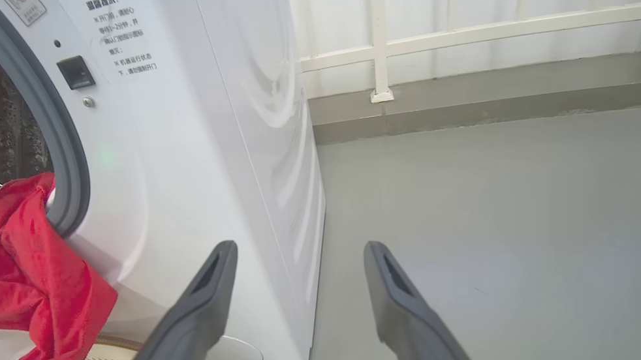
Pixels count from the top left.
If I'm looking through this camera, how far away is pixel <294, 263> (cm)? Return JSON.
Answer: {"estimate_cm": 40.0}
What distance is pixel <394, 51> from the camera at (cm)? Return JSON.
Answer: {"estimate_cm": 89.2}
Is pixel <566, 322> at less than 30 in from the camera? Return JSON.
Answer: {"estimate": true}
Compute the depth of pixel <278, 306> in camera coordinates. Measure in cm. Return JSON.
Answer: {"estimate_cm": 32.5}
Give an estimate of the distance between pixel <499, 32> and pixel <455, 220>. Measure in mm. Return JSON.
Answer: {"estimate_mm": 554}
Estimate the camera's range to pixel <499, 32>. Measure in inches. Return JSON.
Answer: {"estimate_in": 34.5}
